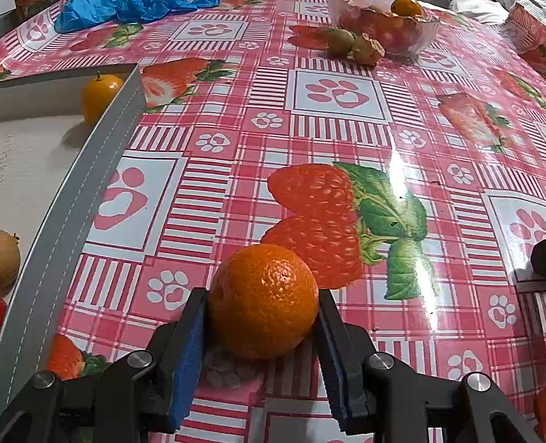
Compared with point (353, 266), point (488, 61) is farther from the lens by 19.8 centimeters.
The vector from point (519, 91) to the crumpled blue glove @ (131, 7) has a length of 50.7 centimeters.
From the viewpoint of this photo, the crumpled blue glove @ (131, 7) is 34.2 centimeters away.
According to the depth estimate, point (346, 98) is 22.9 centimeters from the camera.
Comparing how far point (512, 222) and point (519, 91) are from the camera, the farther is point (519, 91).
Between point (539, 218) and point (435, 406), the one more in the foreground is point (435, 406).
